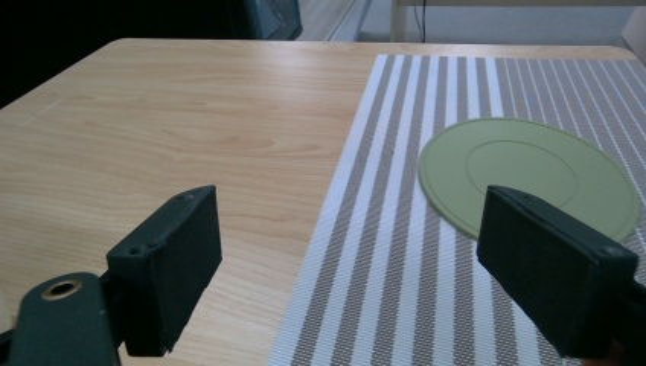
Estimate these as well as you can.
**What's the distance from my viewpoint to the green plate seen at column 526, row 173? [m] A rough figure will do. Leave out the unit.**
0.28

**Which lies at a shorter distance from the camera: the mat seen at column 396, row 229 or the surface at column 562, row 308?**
surface at column 562, row 308

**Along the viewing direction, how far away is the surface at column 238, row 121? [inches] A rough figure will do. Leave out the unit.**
15

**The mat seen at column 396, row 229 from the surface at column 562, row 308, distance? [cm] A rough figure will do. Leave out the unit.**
19

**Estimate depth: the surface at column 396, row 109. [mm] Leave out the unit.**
365

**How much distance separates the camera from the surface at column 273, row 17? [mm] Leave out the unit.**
1704

